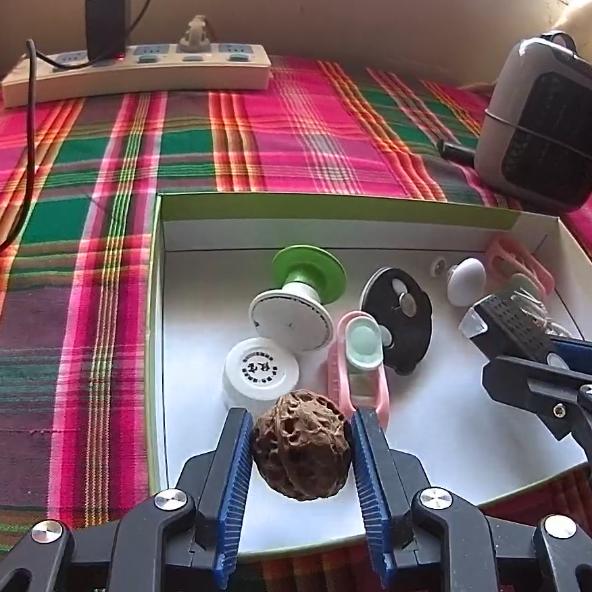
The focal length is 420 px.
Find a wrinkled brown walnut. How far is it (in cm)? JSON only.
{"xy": [301, 450], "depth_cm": 10.1}
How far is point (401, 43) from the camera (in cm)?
44.7
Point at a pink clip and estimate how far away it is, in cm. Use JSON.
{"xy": [504, 258], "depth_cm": 21.5}
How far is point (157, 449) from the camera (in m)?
0.12
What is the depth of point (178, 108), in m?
0.29
